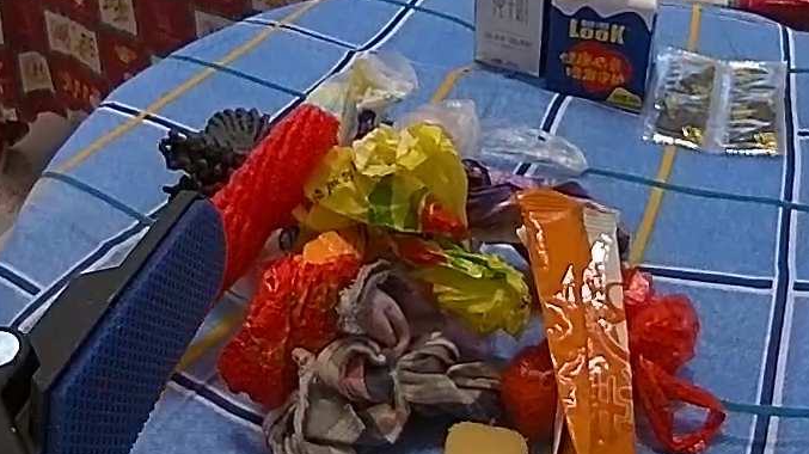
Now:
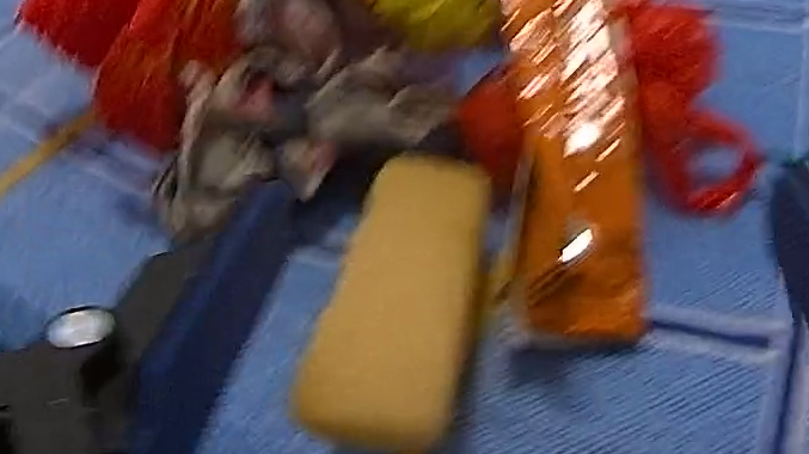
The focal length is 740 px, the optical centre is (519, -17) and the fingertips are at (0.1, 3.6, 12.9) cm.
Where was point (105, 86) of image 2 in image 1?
[230, 363]
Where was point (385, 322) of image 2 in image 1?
out of view
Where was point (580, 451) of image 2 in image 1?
out of view
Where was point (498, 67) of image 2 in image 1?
[531, 348]
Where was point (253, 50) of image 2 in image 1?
[348, 338]
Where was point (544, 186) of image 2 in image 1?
[572, 452]
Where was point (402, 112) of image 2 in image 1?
[458, 381]
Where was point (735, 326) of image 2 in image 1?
out of view
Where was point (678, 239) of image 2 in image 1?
out of view
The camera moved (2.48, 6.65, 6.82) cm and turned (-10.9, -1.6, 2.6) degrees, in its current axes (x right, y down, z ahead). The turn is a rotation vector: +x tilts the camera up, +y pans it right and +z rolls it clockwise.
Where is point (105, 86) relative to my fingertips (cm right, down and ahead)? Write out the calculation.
Match in image 1: (230, 363)
Lens distortion: large, but it has little effect on this depth
With the camera's turn undone = (230, 363) rotated by (10.9, 1.6, -2.6) degrees = (287, 207)
Parallax in x = 287 - 105 = 182 px
Pixels from centre = 287 - 519 = -232 px
Depth = (focal length * move right - pixels from centre * move ahead) / parallax = (740 * 2.48 - (-232) * 6.82) / 182 = (1835.2 - (-1582.24)) / 182 = 3417.44 / 182 = 18.8 cm
Right of the camera ~ -12.0 cm
Down from the camera ~ 3.0 cm
From the fingertips = (right, down, depth) - fingertips = (-12.0, 3.0, 18.8) - (0.1, 3.6, 12.9) = (-12.1, -0.6, 5.9) cm
Between the fingers? no
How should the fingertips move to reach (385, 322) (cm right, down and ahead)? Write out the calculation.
Match in image 1: out of view, so can't triangulate
Depth ~ 13.3 cm
Right of the camera ~ -2.6 cm
Down from the camera ~ 6.7 cm
From the fingertips = (right, down, depth) - fingertips = (-2.6, 6.7, 13.3) - (0.1, 3.6, 12.9) = (-2.7, 3.1, 0.4) cm
Between the fingers? no
